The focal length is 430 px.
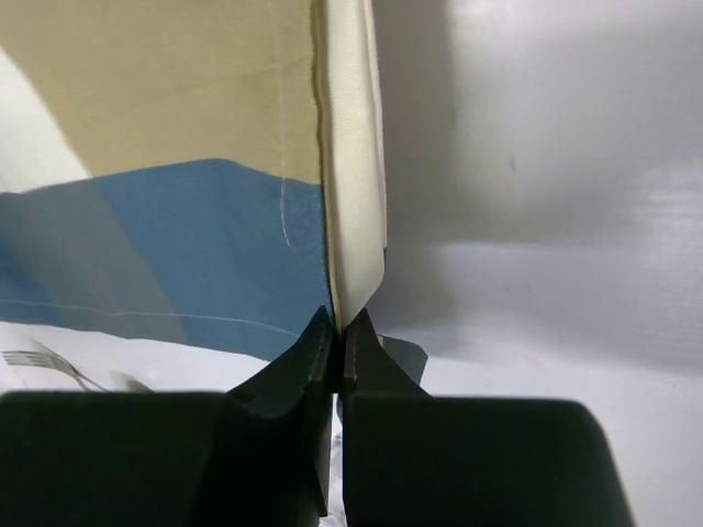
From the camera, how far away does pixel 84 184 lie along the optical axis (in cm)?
20.8

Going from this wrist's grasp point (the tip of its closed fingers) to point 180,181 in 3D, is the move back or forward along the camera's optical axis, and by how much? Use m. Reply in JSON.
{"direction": "forward", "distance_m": 0.029}

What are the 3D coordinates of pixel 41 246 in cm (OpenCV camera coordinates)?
(-20.2, -0.9, 26.8)

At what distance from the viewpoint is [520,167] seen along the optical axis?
12.0cm

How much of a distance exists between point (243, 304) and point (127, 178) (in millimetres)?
78

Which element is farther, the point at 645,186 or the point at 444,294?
the point at 444,294

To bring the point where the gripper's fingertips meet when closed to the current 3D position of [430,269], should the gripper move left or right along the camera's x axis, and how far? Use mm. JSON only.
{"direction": "right", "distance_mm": 30}

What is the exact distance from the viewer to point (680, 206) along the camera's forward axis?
4.35 inches

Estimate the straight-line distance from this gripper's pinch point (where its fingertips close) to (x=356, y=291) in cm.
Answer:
2.2

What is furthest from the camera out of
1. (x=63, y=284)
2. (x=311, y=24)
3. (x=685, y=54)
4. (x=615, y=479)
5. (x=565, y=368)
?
(x=63, y=284)

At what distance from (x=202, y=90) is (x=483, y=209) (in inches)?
3.97

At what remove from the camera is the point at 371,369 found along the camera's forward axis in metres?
0.090

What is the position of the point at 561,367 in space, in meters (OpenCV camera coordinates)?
(0.073, 0.039, 0.157)

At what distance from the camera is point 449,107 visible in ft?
0.387

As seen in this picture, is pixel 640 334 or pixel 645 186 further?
pixel 640 334

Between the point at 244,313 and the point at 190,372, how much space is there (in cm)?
10.3

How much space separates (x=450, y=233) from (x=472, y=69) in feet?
0.167

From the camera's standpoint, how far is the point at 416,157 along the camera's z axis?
0.429ft

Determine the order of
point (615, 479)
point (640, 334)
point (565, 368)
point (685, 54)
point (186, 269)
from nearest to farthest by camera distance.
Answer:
point (615, 479)
point (685, 54)
point (640, 334)
point (565, 368)
point (186, 269)

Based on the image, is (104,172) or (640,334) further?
(104,172)

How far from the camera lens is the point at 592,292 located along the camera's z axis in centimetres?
13.5

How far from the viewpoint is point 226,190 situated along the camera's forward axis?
0.555 feet

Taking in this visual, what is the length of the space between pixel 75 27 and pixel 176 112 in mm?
45

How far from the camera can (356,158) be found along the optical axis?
111 millimetres

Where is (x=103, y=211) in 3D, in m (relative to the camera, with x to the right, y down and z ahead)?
(-0.130, -0.025, 0.216)

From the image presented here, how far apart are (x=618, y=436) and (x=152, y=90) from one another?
0.218 meters

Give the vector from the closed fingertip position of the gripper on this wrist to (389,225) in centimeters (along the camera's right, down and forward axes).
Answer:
(1.6, -3.1, 0.0)
